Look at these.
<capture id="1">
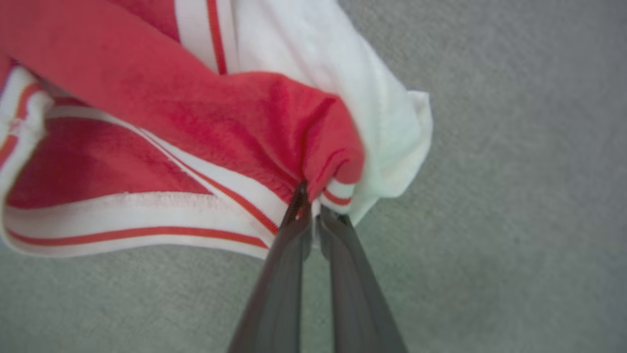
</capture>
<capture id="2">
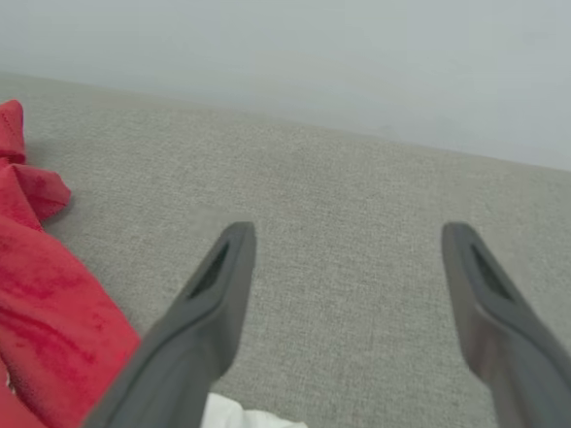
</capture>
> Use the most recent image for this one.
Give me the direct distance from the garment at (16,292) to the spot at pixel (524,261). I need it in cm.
29.9 centimetres
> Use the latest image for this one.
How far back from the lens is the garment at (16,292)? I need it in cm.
25.3 centimetres
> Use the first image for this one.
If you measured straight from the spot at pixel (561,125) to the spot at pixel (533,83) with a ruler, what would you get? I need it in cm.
2.9 centimetres
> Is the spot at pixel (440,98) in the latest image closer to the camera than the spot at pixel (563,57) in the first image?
No
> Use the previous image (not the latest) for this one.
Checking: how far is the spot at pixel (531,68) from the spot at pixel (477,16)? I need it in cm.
4.0 centimetres
